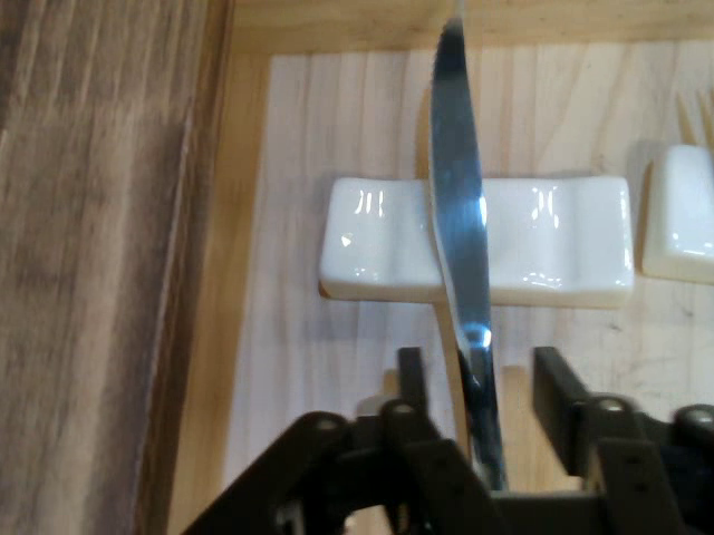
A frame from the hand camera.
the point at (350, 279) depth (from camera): 23.7 cm
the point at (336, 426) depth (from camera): 12.9 cm
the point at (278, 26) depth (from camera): 26.4 cm
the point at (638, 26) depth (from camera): 24.7 cm
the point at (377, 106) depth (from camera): 27.1 cm
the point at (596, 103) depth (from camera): 25.4 cm
